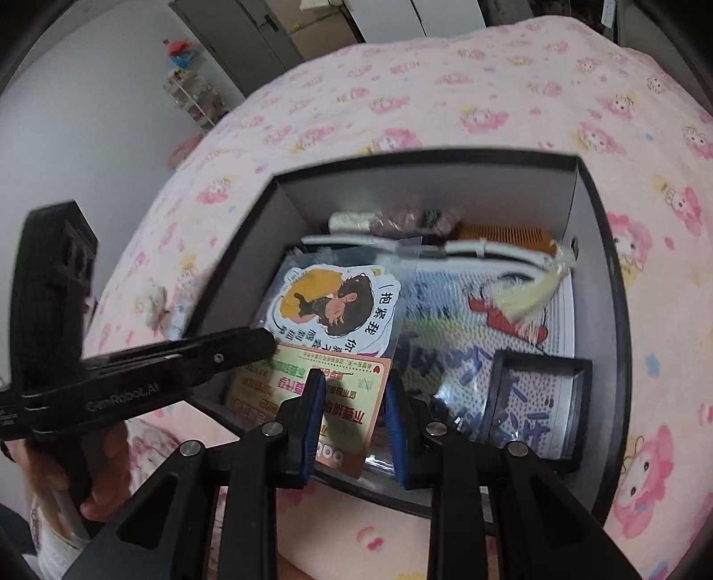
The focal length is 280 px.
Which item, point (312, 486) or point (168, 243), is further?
point (168, 243)

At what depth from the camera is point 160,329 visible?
393 millimetres

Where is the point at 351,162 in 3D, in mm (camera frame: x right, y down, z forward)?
(-1, -129, 226)

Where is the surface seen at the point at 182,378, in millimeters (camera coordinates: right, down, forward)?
(-65, 28, 88)

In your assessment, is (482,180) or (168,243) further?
(168,243)

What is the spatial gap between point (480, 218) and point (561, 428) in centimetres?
18.8

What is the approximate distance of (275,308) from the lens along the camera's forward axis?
0.558 ft

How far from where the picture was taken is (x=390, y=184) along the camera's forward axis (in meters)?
0.23

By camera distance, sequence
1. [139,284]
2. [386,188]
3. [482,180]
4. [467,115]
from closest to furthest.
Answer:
1. [482,180]
2. [386,188]
3. [467,115]
4. [139,284]

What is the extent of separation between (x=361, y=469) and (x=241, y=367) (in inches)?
3.96

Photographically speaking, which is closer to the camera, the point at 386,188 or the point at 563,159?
the point at 563,159

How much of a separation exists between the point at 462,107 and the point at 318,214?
32.6 centimetres

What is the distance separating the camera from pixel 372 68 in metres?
0.57

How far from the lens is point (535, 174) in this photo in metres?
0.16

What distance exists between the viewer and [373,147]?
14.83 inches

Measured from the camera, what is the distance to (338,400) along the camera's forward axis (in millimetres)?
118

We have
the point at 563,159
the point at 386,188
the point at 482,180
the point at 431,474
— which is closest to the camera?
the point at 431,474

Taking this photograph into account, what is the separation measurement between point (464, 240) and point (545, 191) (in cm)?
8.7

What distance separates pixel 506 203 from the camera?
7.80 inches

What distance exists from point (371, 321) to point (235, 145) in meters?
0.70

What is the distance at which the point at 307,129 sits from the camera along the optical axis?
1.652 ft

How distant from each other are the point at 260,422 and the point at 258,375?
29mm

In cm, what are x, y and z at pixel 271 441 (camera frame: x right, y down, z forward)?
(-2.4, 3.9, 7.1)
